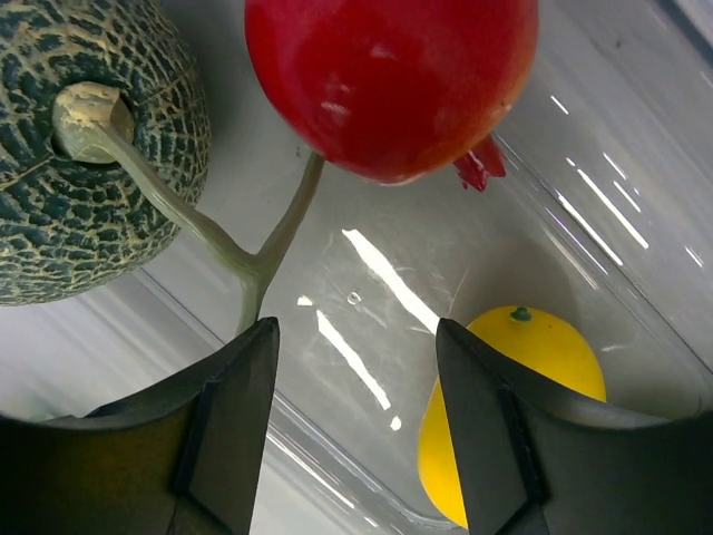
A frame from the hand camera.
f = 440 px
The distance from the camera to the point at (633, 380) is 18.8 cm.
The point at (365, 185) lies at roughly 18.4 cm from the camera.
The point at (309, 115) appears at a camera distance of 10.6 cm.
